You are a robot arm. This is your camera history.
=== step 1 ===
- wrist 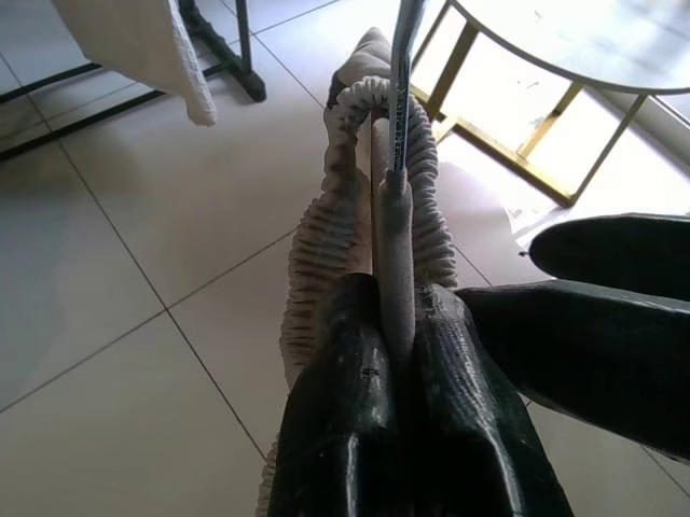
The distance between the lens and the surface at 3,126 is 39.8 inches.
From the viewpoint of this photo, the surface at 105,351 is 33.1 inches away.
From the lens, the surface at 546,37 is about 25.7 inches away.
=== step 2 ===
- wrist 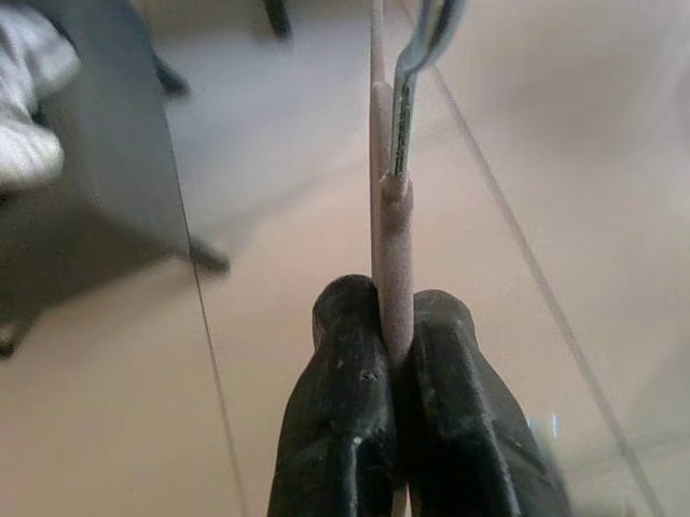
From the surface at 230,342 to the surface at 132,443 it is 10.1 inches.
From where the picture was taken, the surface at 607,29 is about 32.3 inches away.
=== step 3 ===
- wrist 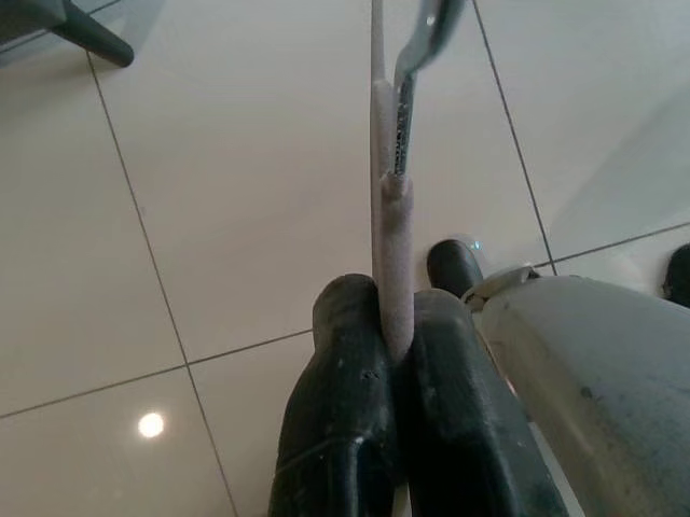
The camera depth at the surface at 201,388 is 27.8 inches.
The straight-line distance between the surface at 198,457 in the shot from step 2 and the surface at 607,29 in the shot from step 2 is 42.5 inches.
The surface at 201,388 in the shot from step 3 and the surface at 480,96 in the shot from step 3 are 24.0 inches apart.
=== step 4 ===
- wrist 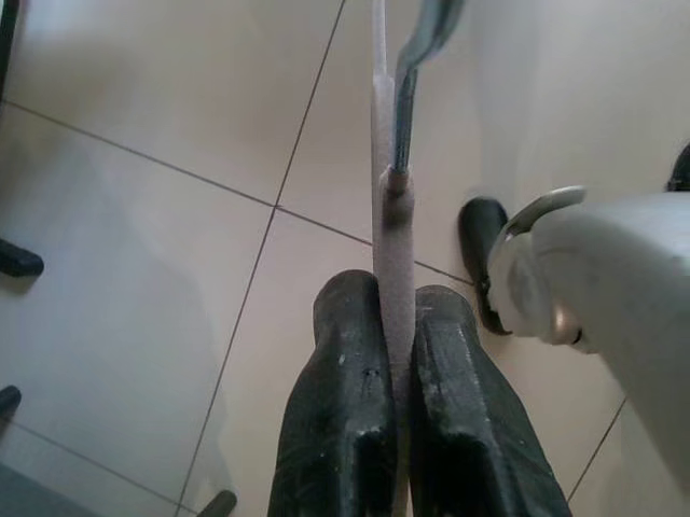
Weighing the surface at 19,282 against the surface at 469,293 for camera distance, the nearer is the surface at 469,293.
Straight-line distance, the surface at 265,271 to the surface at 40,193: 19.6 inches.
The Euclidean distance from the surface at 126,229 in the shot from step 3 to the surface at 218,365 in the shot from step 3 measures 10.3 inches.
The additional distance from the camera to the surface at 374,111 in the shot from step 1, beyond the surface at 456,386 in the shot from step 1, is 2.3 inches.
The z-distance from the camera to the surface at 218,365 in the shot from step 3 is 27.5 inches.
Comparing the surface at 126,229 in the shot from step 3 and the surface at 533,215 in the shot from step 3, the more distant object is the surface at 126,229 in the shot from step 3.
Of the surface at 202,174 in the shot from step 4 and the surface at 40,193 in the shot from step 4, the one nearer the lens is the surface at 202,174 in the shot from step 4.
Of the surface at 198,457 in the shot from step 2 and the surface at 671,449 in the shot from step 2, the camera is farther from the surface at 198,457 in the shot from step 2.
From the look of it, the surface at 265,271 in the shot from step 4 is 27.2 inches from the camera.
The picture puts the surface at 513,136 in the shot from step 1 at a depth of 47.5 inches.
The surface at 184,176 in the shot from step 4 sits 28.0 inches from the camera.
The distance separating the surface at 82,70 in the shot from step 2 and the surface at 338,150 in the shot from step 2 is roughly 17.0 inches.
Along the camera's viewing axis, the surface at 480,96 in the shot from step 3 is 23.9 inches out.
